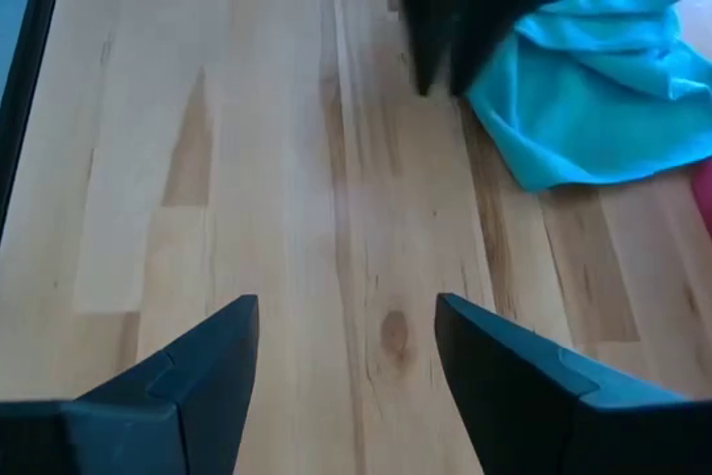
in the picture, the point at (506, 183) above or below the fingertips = above
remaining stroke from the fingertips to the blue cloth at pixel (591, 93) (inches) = 9.8
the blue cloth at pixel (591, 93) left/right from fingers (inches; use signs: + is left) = -8.1
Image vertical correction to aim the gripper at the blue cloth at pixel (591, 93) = up
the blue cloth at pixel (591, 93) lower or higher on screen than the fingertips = higher
